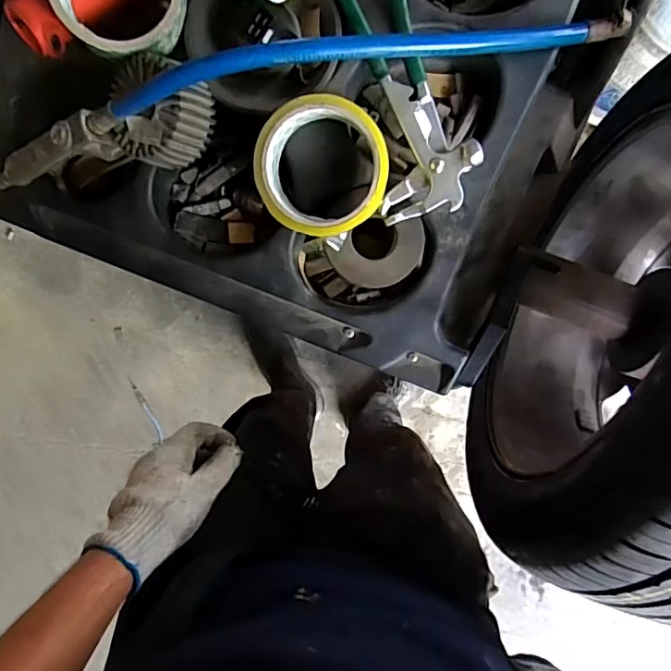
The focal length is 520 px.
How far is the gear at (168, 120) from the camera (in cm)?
36.7
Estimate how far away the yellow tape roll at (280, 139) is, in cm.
37.8
